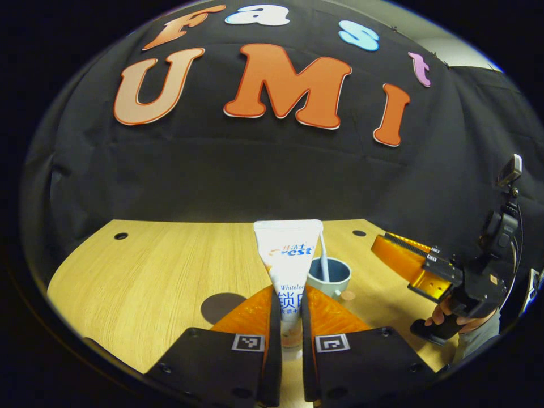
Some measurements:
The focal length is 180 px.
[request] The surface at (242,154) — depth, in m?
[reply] 0.491 m
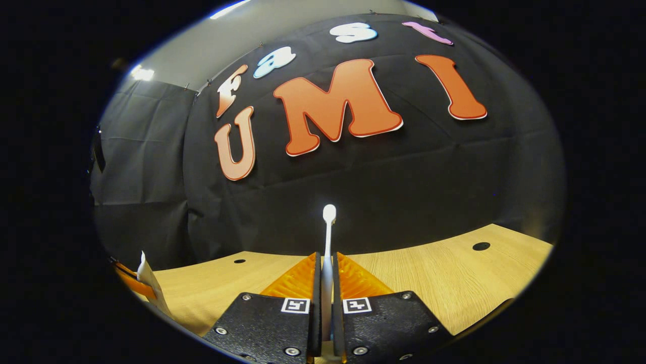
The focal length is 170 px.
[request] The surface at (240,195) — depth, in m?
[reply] 0.641 m
